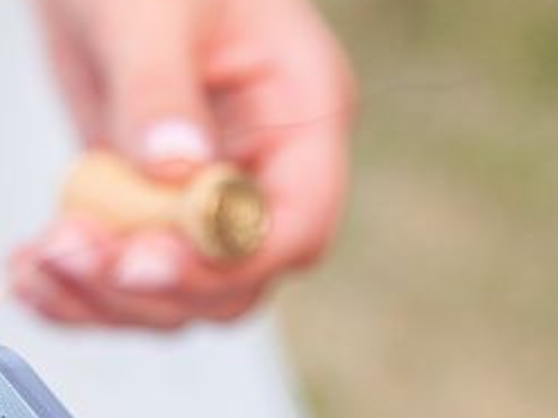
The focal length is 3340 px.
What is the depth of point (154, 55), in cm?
81.6
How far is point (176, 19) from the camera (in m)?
0.826
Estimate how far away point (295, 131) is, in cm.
82.5
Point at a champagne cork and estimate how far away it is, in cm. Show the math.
Position in the image: (178, 207)
Edges: (66, 183), (268, 225)
Size in pixels = sqrt((268 - 66)^2 + (225 - 183)^2) = 206 px
Actual size ≈ 4.6 cm
Depth = focal length * actual size / size in pixels = 3340 * 4.6 / 206 = 74.6 cm
